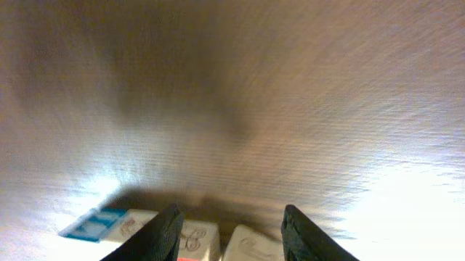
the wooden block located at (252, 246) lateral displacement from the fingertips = 1.3 cm to the right
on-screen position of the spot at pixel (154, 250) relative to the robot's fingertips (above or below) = below
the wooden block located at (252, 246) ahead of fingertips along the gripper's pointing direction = 2.4 cm
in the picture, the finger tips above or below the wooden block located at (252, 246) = above
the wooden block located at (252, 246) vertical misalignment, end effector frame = 4.8 cm down
